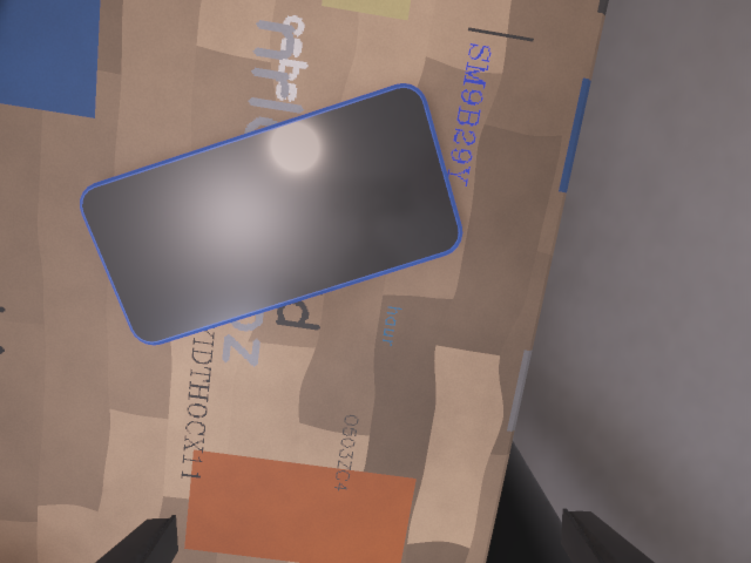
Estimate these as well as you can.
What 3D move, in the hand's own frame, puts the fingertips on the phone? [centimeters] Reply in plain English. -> For the jaws to reach the phone, they need to travel 3.7 centimeters left, 8.5 centimeters up and 6.7 centimeters forward.
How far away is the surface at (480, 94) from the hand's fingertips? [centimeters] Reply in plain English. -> Distance from the fingertips to the surface at (480, 94): 15.7 centimeters.
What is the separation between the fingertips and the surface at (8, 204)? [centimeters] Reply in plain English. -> The surface at (8, 204) is located 18.7 centimeters from the end effector's fingertips.
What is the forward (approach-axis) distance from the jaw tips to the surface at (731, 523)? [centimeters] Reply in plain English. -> The gripper's remaining advance to be level with the surface at (731, 523) is 23.0 centimeters.
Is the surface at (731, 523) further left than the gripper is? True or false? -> false
